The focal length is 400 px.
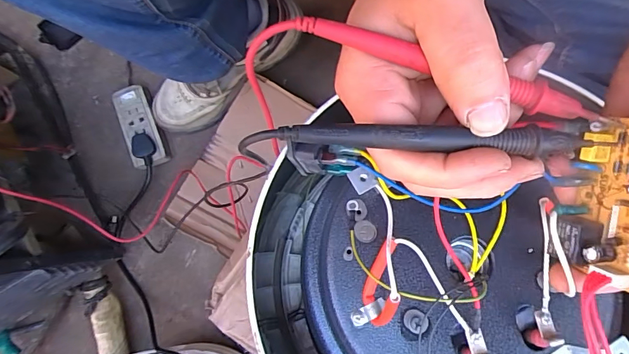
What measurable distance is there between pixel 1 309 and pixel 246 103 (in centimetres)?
40.0

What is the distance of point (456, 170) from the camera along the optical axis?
153 millimetres

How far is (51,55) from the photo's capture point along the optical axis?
687 mm

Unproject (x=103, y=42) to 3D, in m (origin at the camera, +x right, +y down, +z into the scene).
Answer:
(-0.182, -0.117, 0.356)

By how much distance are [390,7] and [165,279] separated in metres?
0.601

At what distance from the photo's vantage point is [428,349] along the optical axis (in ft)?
0.804

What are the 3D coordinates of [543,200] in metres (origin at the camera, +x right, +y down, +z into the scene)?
(0.139, 0.014, 0.239)

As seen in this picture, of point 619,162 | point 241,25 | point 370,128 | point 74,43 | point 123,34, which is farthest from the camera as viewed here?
point 74,43

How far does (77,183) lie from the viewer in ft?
2.151

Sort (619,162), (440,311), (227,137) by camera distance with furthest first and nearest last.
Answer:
1. (227,137)
2. (440,311)
3. (619,162)

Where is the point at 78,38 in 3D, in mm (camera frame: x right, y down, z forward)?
(-404, -239, 711)

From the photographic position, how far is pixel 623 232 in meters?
0.173

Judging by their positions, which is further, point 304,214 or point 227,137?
point 227,137

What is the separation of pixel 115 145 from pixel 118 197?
8.4 centimetres

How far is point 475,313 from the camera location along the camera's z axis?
0.752 ft

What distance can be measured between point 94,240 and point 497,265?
567 millimetres

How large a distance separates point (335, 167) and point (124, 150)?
1.694 feet

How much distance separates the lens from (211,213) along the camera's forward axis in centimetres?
59.6

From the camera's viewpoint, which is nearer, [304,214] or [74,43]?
[304,214]

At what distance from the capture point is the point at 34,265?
0.461 meters

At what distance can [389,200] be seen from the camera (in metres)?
0.244

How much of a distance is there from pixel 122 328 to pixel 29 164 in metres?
0.287
